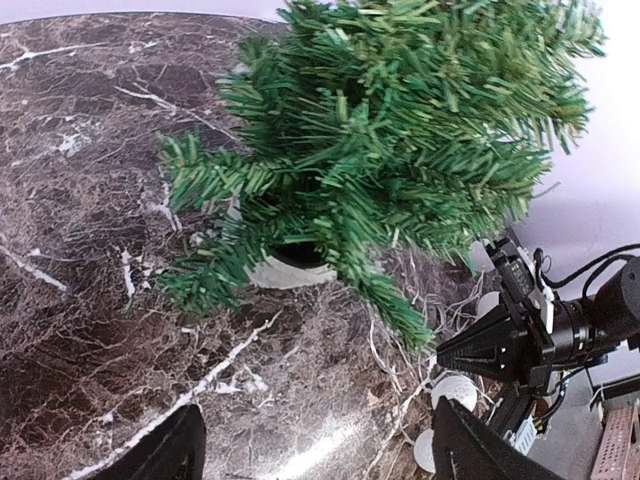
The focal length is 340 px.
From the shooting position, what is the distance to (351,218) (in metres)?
0.152

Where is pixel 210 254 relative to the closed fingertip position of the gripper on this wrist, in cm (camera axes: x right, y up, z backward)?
(-5.5, 4.7, -8.1)

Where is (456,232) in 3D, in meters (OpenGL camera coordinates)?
(0.081, 0.005, -0.181)

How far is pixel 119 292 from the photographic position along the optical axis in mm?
238

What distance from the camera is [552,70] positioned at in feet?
0.374

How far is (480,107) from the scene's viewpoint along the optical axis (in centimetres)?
12.3

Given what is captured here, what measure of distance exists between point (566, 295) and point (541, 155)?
0.696m

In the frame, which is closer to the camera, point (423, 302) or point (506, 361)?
point (506, 361)

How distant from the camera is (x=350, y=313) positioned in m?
0.340

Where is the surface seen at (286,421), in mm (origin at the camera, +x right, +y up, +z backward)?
(-21, -150, -259)

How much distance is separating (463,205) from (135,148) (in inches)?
11.51

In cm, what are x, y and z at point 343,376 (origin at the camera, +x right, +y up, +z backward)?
(3.0, -12.7, -30.5)

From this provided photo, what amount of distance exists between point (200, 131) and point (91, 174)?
0.419ft

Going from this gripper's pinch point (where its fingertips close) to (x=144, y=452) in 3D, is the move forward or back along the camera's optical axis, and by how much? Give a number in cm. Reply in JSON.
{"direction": "back", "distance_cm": 3.0}

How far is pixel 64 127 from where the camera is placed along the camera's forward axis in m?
0.263

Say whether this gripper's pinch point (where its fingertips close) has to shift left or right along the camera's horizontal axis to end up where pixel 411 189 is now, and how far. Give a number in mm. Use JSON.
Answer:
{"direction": "right", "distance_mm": 47}

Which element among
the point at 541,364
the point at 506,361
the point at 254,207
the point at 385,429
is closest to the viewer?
the point at 254,207

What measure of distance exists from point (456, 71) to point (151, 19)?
0.469 meters

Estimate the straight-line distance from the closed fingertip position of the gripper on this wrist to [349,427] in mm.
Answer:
226

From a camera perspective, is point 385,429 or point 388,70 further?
point 385,429

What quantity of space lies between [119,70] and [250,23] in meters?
0.266

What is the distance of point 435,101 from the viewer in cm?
12.1

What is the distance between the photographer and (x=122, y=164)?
28.3cm

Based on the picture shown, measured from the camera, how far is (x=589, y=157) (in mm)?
527

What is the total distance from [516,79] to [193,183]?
143 millimetres

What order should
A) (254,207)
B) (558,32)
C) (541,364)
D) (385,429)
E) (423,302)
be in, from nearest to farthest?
(558,32), (254,207), (541,364), (385,429), (423,302)
